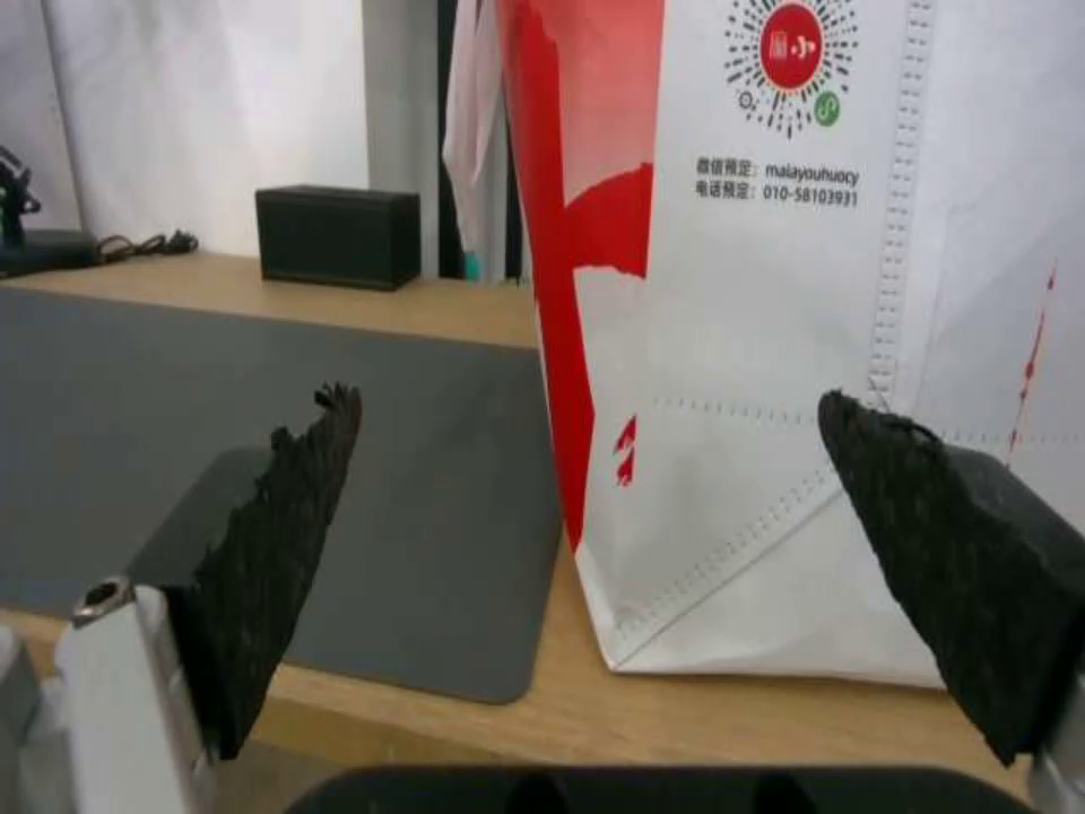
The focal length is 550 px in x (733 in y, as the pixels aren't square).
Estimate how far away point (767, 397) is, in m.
0.21
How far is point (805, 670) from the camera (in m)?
0.24
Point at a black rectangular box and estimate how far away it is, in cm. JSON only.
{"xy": [356, 239], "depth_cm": 76.9}
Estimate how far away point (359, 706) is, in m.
0.24
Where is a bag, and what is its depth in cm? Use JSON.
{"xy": [792, 199], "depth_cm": 19.7}
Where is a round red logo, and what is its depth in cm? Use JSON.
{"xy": [789, 37], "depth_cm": 19.0}
